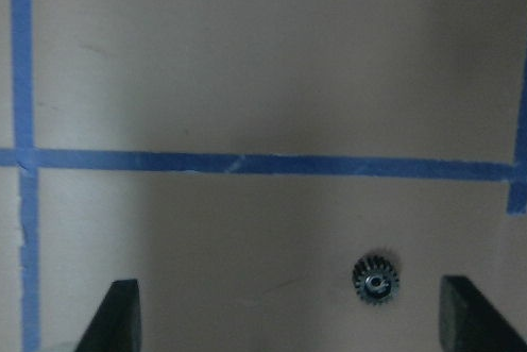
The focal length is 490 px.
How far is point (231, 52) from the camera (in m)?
0.235
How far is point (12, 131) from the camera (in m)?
0.242
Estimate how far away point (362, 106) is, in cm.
23.7
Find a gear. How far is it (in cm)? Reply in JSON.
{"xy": [374, 277], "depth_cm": 24.6}
